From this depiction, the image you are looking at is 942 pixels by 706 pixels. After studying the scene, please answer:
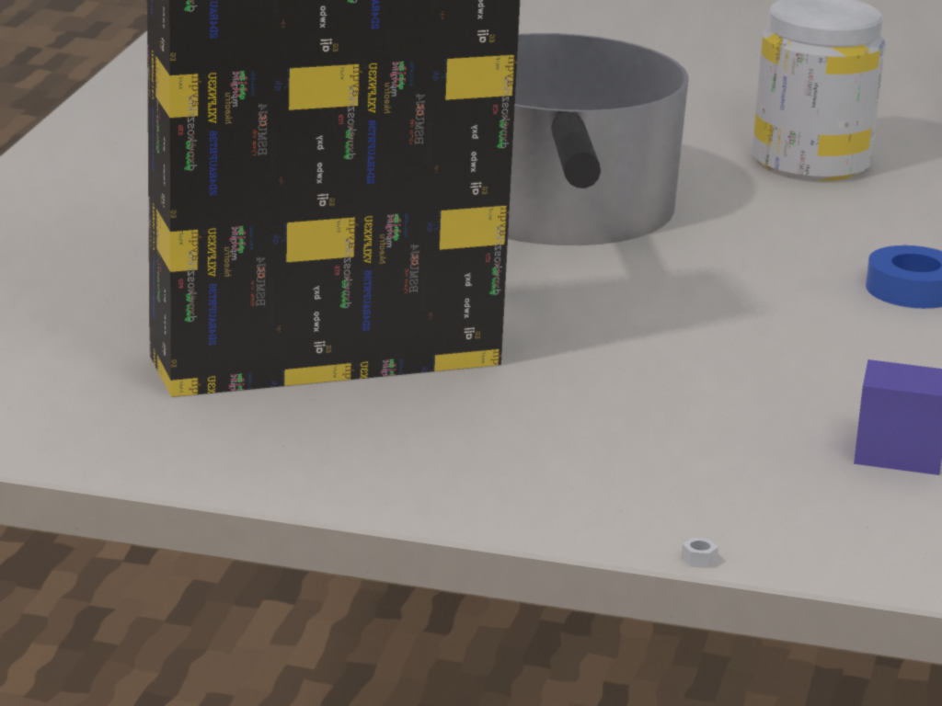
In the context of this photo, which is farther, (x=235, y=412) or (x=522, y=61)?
(x=522, y=61)

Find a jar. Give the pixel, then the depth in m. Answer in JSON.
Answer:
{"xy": [819, 89], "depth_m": 1.878}

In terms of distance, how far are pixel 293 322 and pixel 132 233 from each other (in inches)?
10.28

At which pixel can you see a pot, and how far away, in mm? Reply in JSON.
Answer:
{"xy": [614, 134], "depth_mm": 1750}

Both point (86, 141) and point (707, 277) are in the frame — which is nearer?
point (707, 277)

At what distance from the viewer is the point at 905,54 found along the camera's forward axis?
2.20m

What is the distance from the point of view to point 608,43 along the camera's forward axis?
1.88 m

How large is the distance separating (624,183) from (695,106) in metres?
0.30

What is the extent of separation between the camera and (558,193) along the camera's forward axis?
69.32 inches

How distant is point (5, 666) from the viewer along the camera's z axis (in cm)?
277.4

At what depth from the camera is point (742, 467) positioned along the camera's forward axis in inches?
58.43

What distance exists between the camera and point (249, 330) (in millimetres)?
1533

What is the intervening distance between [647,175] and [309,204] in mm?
340

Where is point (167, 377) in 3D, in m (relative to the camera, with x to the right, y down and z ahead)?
(-0.175, 0.014, 1.538)

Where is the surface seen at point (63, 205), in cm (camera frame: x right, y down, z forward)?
(-27.6, -10.0, 180.5)

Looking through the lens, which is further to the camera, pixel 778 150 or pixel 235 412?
pixel 778 150

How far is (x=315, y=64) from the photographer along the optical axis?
1.48 metres

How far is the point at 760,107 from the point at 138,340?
54.0 cm

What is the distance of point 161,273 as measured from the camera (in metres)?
1.53
